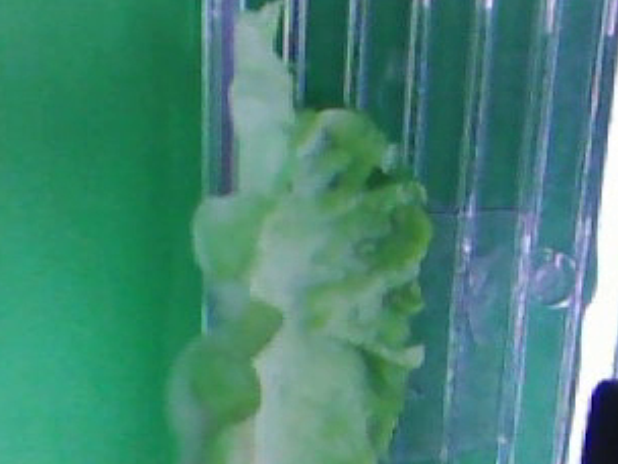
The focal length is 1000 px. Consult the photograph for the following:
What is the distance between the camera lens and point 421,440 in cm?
20.2

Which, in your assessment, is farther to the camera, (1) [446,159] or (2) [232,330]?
(1) [446,159]

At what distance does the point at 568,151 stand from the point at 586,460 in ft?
0.25

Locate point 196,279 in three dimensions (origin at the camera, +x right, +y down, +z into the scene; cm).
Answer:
(-2.1, 0.9, 18.5)

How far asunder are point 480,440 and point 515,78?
72 mm

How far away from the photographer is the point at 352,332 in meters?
0.19

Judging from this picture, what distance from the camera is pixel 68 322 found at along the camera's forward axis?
0.603ft

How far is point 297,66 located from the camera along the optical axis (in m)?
0.17

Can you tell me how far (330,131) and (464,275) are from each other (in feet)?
0.13

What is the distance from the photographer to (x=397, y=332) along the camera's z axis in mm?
192

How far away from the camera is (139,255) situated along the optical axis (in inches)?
7.16

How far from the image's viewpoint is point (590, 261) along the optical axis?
195 millimetres

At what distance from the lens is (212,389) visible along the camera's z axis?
0.11 m

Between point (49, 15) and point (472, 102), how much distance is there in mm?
76

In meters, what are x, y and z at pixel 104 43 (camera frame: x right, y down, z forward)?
(-0.035, -0.032, 0.169)

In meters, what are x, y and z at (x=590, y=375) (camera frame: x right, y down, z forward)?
(0.054, 0.028, 0.203)

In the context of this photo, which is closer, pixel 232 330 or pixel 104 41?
pixel 232 330

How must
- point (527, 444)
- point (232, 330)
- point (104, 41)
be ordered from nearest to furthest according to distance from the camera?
point (232, 330) → point (104, 41) → point (527, 444)

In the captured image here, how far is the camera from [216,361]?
0.352ft

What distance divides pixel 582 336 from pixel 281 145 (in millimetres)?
104

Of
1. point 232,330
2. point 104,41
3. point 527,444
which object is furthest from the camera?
point 527,444
